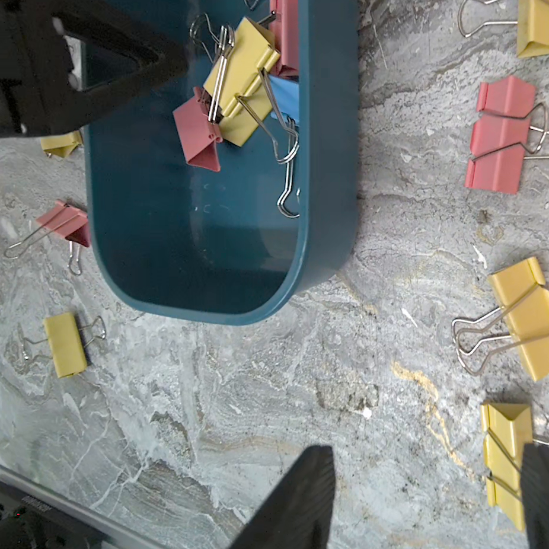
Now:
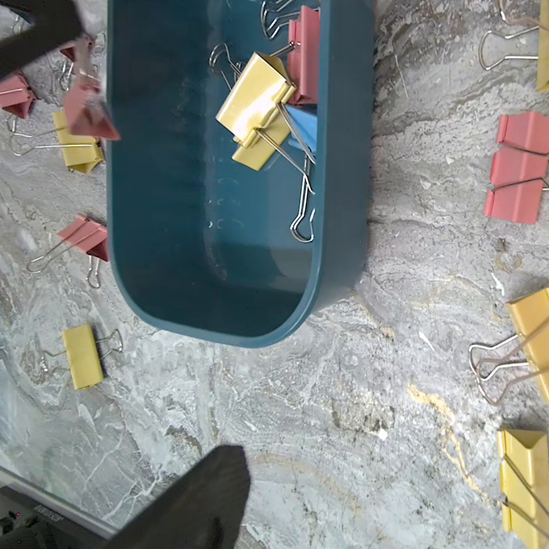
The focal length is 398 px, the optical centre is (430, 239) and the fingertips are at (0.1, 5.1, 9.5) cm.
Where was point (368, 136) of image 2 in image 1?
[348, 108]
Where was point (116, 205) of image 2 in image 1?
[91, 185]
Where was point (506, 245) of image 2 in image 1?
[487, 216]
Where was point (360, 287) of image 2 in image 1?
[342, 264]
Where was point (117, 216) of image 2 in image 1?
[93, 196]
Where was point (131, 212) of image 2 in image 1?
[108, 192]
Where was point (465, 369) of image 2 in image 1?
[448, 344]
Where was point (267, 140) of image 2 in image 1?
[249, 114]
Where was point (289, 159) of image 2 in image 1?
[272, 135]
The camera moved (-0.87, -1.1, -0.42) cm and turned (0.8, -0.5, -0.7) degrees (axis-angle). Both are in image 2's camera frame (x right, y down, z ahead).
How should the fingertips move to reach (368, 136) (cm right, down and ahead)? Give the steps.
Same point in image 1: (348, 108)
Lens distortion: small, but non-square pixels can throw off triangulation
Estimated depth: about 23.7 cm
Right of the camera: about -3.7 cm
Down from the camera: about -5.7 cm
Offset = (right, down, depth) - fingertips = (-3.7, -5.7, 23.7) - (0.1, 5.1, 9.5) = (-3.8, -10.8, 14.2) cm
Would closing now pinch that exact spot? no
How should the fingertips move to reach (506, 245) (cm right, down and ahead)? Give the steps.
Same point in image 1: (487, 216)
Lens distortion: small, but non-square pixels can throw off triangulation
Estimated depth: about 21.8 cm
Right of the camera = (x - centre x) * depth / focal length = (506 - 430) * 21.8 / 398 = 4.2 cm
Down from the camera = (y - centre y) * depth / focal length = (245 - 239) * 21.8 / 398 = 0.3 cm
Offset = (right, down, depth) - fingertips = (4.2, 0.3, 21.8) - (0.1, 5.1, 9.5) = (4.1, -4.8, 12.3) cm
Would closing now pinch that exact spot? no
